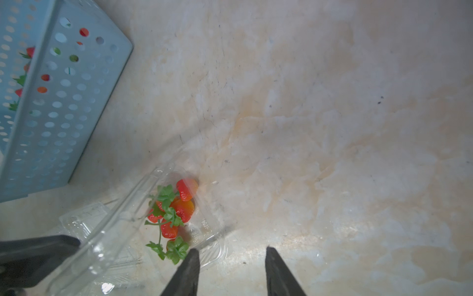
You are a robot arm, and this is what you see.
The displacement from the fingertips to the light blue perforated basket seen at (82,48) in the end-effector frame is 164 mm left, 102 mm up and 142 mm forward.
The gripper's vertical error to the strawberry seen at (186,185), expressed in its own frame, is 29 mm down.
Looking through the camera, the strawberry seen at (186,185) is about 191 mm away.
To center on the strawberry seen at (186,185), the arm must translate left.
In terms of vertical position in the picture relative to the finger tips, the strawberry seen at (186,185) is further up.
